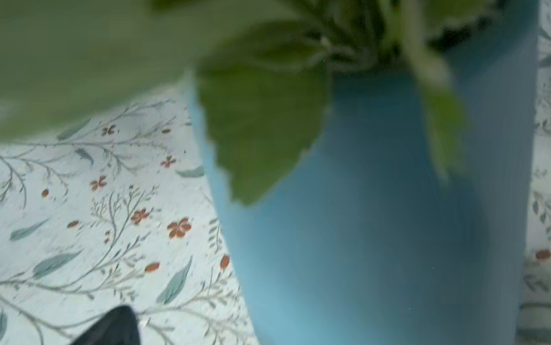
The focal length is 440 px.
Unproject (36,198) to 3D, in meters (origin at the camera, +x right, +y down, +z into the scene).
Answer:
(-0.180, 0.013, 0.392)

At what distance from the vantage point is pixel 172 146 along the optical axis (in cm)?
39.6

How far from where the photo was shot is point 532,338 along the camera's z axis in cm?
22.9

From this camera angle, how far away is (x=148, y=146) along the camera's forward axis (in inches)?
15.88

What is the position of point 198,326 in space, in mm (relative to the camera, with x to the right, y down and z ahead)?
(-40, 80, 287)

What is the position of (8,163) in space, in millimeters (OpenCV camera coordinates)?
(-222, -13, 430)

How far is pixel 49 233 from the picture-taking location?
364mm

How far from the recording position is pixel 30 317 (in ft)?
1.056

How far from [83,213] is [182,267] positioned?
0.334ft

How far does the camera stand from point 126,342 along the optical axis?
3.80 inches

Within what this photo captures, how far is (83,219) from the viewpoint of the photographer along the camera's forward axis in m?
0.366

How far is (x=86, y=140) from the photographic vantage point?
16.75 inches

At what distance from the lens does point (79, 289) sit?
0.325 meters
